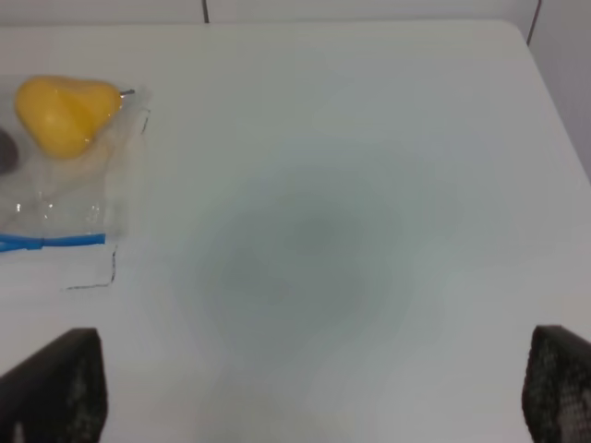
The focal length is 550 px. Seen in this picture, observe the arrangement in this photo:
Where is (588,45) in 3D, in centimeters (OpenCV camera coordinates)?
(33.5, -20.3, 63.7)

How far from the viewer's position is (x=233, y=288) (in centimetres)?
45.3

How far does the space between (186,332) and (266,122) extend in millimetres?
254

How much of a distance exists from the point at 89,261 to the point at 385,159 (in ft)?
0.947

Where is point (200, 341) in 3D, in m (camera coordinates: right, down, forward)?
(-0.070, 0.088, 0.423)

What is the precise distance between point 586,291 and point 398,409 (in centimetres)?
18.2

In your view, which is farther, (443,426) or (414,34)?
(414,34)

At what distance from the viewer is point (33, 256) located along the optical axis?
0.484 metres

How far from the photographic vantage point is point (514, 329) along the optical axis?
41.8 cm

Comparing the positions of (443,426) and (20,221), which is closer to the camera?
(443,426)

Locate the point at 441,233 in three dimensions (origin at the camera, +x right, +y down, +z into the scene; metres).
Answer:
(0.128, 0.007, 0.481)

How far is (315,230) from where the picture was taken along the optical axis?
0.489 meters

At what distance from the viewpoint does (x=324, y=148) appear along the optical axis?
1.830 ft

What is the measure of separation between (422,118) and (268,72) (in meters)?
0.188

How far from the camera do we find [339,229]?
48.8 cm

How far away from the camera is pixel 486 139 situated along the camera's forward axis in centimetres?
55.5

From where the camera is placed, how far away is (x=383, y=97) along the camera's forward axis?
0.606 metres

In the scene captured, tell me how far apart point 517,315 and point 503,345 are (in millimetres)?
30

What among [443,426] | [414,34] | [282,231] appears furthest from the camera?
[414,34]

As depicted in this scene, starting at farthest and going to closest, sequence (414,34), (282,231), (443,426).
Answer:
(414,34), (282,231), (443,426)

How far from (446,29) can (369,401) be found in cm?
48.9

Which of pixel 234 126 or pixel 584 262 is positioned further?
pixel 234 126

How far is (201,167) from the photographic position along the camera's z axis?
547mm
